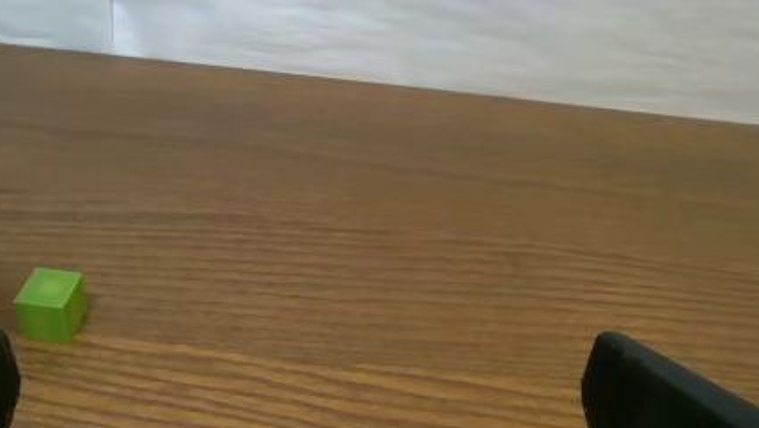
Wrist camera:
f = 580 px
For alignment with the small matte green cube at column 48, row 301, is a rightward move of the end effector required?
no

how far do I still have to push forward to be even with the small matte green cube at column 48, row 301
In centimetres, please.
~13.6 cm

